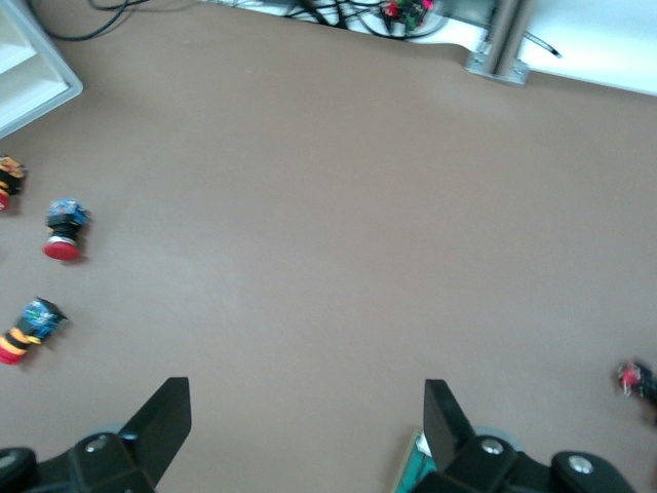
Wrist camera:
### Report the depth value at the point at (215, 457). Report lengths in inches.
That's 16 inches.

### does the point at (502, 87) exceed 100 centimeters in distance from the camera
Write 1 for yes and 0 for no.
0

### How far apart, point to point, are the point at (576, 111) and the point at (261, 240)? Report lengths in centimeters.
Estimated: 46 centimeters.

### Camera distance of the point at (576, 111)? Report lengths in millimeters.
The depth is 535 millimeters.

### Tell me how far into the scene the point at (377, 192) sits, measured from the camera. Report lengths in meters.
It's 0.51 meters away.

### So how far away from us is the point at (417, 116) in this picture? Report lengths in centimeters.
It's about 55 centimeters away.

